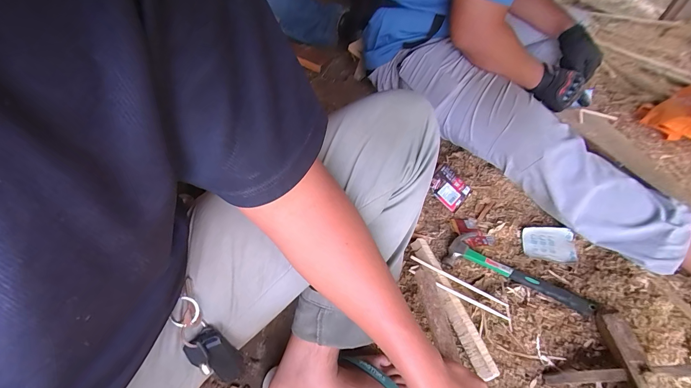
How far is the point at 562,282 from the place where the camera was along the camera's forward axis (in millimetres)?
597

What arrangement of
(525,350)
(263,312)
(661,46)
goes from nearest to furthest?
(263,312)
(525,350)
(661,46)

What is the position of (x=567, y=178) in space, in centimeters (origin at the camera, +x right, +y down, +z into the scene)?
(42.8, -3.0, 61.1)

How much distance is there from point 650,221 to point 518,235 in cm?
21.8

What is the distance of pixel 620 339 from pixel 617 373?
0.162 feet

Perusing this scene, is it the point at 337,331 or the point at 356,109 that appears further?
the point at 337,331

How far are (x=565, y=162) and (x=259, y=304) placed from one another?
1.973 ft

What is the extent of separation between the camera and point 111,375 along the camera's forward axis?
0.821 ft

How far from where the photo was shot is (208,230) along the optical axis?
351mm

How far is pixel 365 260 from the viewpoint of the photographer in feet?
1.023

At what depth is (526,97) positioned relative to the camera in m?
0.633

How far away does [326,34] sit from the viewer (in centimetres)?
130.7

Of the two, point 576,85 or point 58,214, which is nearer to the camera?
point 58,214

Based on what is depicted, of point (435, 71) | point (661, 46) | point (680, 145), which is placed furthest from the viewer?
point (661, 46)

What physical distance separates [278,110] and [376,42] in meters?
0.716

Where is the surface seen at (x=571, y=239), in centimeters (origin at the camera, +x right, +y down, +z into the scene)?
(46.8, 9.4, 65.8)

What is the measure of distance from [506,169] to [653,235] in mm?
272

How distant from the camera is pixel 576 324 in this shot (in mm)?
548

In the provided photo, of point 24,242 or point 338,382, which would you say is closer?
point 24,242

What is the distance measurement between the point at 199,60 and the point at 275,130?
0.229 feet

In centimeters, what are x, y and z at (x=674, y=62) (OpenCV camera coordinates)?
(107.7, -43.1, 104.5)

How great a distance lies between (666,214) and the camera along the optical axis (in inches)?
23.26

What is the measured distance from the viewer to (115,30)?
13.1cm
